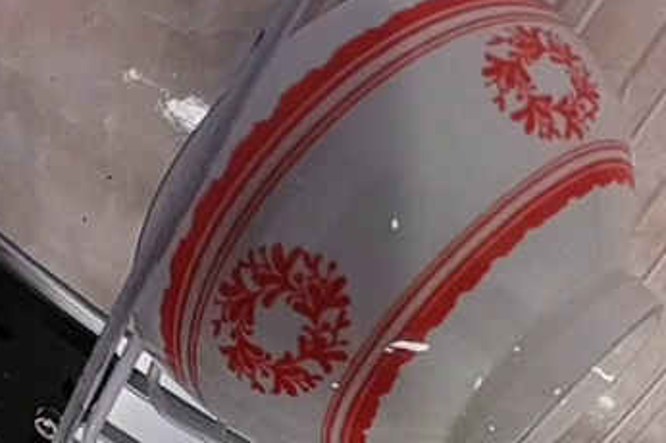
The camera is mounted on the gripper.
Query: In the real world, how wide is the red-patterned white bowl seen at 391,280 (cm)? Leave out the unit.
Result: 9.0
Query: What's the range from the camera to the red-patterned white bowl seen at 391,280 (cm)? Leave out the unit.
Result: 9.5
